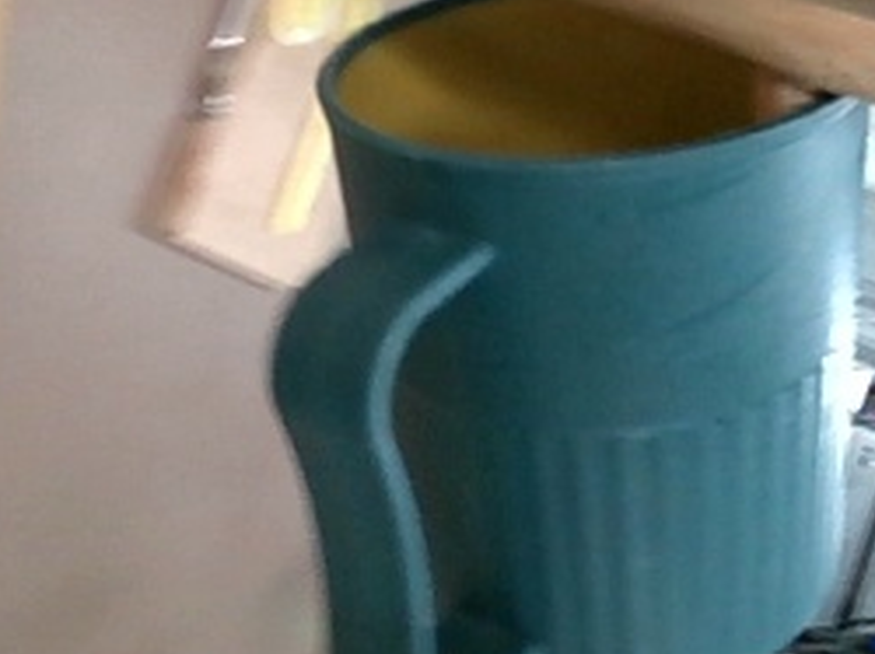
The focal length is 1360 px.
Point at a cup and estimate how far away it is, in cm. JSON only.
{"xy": [561, 372], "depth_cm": 17.4}
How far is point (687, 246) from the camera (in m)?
0.17
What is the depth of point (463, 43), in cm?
19.9
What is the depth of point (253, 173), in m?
0.77
